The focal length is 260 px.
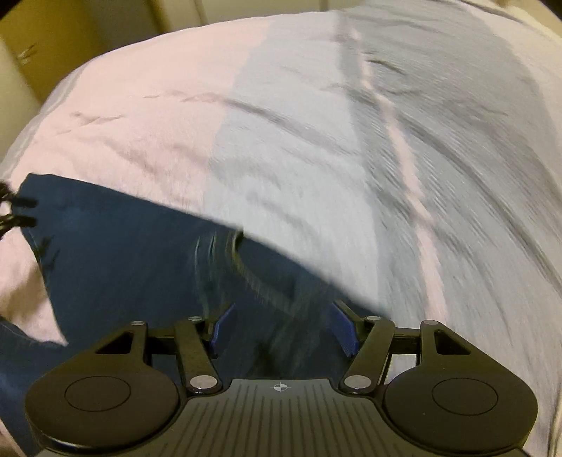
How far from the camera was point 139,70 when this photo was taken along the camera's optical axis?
21.92 inches

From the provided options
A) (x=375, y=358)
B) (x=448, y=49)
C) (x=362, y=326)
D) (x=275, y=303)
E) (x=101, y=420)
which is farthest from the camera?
(x=448, y=49)

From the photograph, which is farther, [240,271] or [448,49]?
[448,49]

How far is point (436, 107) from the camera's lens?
0.302 meters

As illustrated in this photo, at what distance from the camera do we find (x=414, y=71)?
336mm

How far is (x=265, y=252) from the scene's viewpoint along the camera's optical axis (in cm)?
21.3

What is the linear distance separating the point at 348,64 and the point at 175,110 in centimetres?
33.5

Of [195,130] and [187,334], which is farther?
[195,130]

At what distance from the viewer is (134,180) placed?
1.133 feet

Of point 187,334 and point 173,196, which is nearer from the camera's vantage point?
point 187,334

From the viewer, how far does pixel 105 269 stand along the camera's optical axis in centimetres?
23.9

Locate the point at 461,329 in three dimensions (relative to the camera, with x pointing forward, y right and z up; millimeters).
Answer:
(183, 157, -76)

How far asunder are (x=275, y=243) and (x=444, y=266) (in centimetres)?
16.7

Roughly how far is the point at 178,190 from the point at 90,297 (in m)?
0.175

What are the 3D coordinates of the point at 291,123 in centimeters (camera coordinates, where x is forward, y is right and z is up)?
(33.8, 1.2, 16.7)

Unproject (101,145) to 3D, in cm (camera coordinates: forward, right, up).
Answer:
(41.1, -36.9, 20.1)

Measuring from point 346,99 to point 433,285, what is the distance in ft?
0.976

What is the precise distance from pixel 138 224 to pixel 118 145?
9.93 inches

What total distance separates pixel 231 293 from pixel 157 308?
7.3 centimetres

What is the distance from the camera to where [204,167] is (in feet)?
1.078

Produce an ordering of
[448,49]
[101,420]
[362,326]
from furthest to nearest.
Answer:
[448,49] > [362,326] > [101,420]

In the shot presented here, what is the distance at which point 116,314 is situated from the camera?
0.210 metres

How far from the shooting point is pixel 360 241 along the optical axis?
0.796ft
